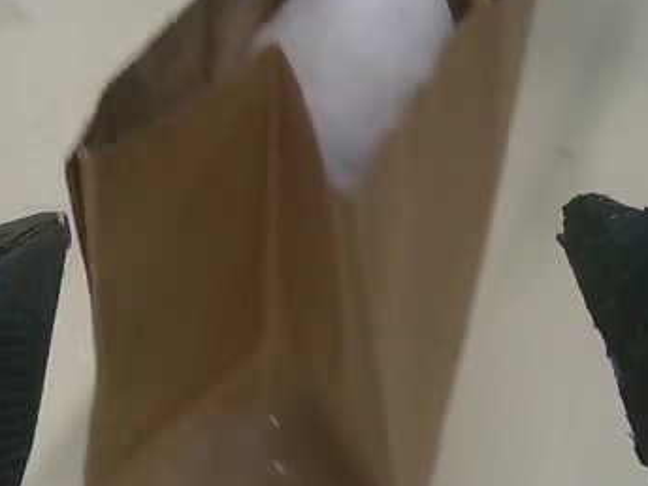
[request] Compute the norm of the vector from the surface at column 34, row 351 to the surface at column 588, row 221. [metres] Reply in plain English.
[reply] The Euclidean distance from the surface at column 34, row 351 to the surface at column 588, row 221 measures 0.069 meters.
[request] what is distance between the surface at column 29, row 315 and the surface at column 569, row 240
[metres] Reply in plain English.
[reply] From the surface at column 29, row 315 to the surface at column 569, row 240 it is 0.069 meters.
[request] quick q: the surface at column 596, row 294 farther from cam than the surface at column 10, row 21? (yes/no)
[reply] No
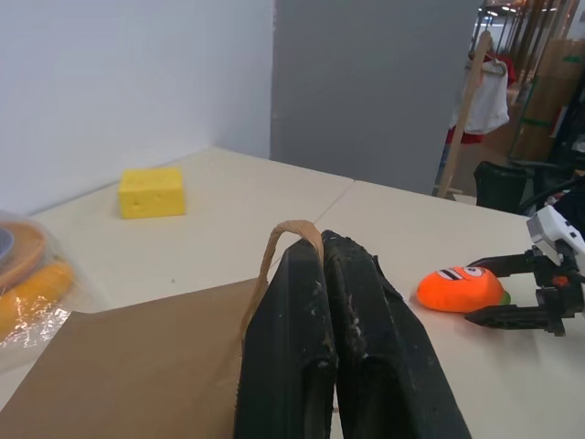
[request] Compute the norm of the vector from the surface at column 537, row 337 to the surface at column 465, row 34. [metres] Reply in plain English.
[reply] The Euclidean distance from the surface at column 537, row 337 to the surface at column 465, row 34 measures 0.740 meters.
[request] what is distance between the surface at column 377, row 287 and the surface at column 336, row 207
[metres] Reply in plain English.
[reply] From the surface at column 377, row 287 to the surface at column 336, row 207 it is 0.593 meters.
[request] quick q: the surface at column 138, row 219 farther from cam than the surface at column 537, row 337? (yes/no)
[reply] Yes
